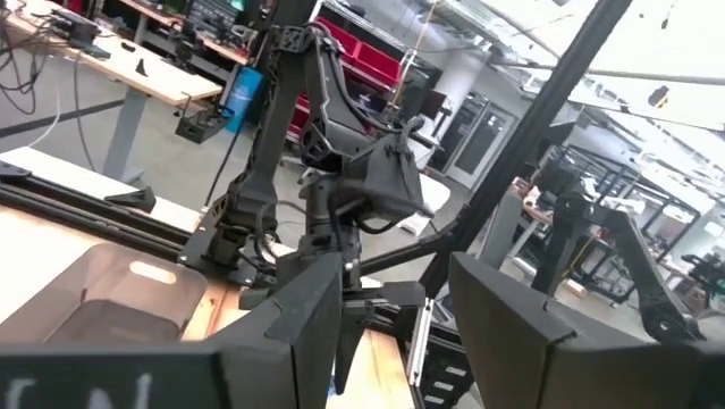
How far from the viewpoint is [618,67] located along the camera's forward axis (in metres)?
4.16

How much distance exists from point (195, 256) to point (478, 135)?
15.753ft

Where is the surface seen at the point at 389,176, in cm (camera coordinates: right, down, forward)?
(2.4, -2.5, 32.7)

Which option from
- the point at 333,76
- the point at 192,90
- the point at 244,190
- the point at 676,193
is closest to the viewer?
the point at 333,76

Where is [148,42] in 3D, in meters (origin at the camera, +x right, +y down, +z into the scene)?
(-2.113, -1.593, 3.613)

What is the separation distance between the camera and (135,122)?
1968 mm

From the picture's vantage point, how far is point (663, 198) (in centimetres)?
456.3

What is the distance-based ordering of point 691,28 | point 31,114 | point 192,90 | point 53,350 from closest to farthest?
point 53,350 < point 192,90 < point 31,114 < point 691,28

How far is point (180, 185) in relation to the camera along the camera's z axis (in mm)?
2506

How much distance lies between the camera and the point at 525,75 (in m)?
4.94

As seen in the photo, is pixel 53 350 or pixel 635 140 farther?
pixel 635 140

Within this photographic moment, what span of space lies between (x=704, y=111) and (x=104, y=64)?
5.56 meters

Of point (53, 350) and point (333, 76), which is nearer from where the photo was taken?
point (53, 350)

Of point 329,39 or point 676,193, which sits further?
point 676,193

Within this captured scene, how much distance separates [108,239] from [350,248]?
17.35 inches

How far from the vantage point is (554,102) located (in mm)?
562

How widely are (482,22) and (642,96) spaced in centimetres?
216.1

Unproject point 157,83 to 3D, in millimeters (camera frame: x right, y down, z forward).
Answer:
(-939, -553, 1678)

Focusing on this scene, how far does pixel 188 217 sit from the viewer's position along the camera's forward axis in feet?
2.39

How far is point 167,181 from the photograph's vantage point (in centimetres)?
247.9

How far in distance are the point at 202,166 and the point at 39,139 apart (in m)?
1.01

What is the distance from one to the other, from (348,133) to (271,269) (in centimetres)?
35.9

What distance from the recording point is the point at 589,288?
15.722ft
